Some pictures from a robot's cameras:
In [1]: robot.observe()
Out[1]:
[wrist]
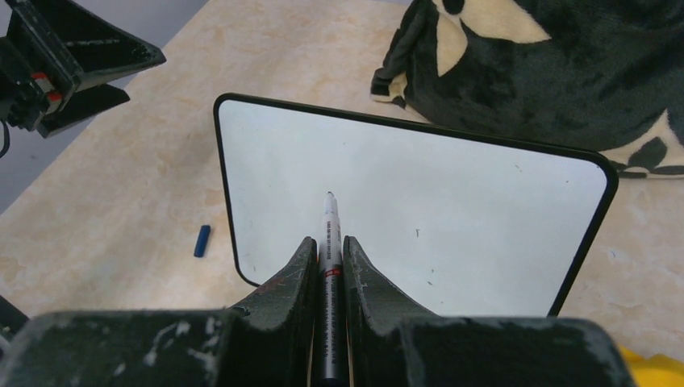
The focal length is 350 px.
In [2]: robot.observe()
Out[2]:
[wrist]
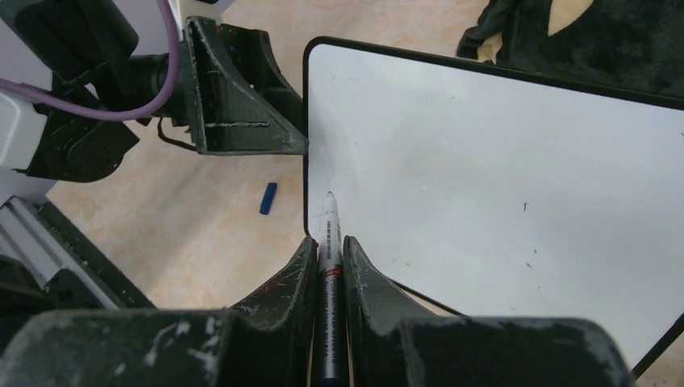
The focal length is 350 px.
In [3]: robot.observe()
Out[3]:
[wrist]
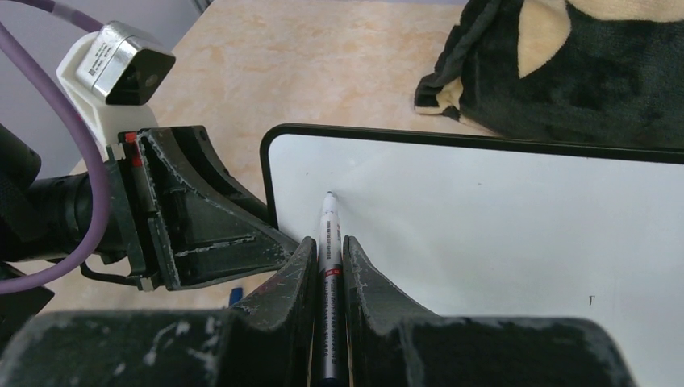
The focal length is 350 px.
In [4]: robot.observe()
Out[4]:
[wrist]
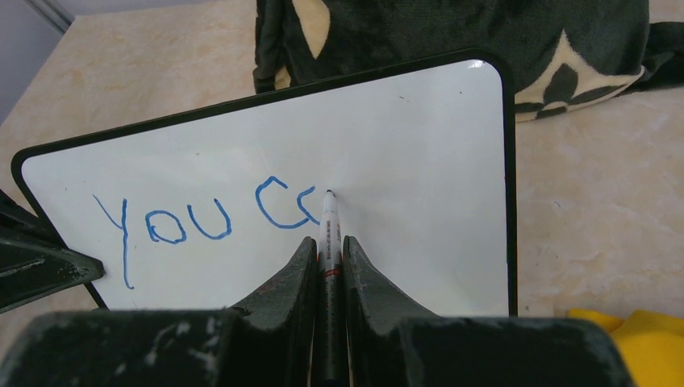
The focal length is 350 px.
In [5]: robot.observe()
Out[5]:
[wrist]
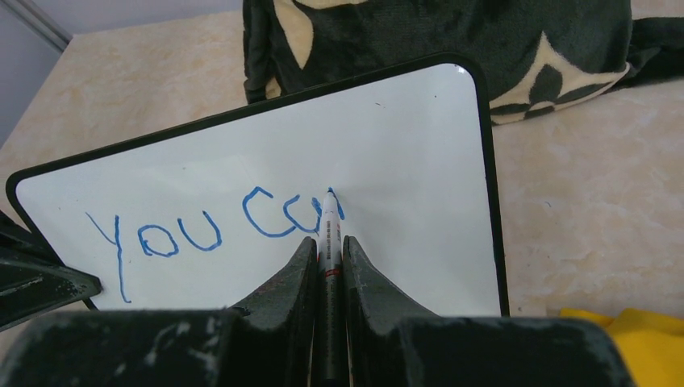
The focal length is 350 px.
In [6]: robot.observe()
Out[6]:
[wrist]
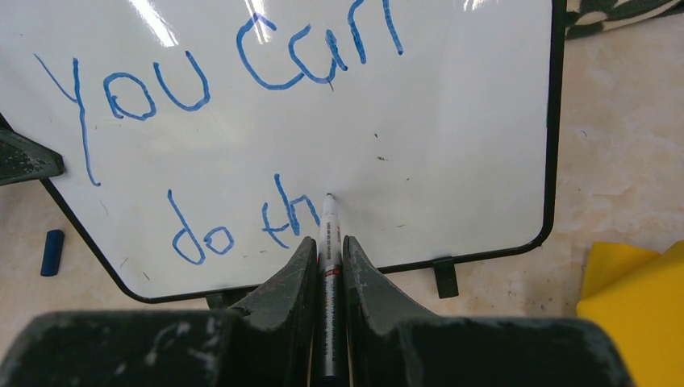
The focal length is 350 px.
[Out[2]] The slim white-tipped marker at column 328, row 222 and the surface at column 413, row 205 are five inches apart.
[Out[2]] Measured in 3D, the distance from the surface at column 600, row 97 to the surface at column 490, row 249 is five inches.
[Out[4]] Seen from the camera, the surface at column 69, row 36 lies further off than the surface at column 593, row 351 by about twenty-four inches.
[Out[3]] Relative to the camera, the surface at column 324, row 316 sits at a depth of four inches.
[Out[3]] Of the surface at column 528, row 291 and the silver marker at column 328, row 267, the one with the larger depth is the surface at column 528, row 291.
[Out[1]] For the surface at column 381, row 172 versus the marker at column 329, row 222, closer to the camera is the marker at column 329, row 222.
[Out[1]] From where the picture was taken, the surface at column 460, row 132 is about nine inches away.
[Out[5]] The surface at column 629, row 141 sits thirteen inches from the camera.
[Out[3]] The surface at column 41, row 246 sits eight inches from the camera.
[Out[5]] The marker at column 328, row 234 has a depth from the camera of six inches.
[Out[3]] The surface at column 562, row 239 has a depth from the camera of seven inches.
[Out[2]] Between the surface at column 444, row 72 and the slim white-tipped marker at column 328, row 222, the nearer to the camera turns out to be the slim white-tipped marker at column 328, row 222.
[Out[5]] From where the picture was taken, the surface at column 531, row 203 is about thirteen inches away.
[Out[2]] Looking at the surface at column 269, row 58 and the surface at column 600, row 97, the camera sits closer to the surface at column 600, row 97.
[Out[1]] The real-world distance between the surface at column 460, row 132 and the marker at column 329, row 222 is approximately four inches.
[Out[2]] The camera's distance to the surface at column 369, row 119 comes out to eleven inches.
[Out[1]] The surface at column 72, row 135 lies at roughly twenty-four inches from the camera.
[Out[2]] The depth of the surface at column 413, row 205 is eleven inches.
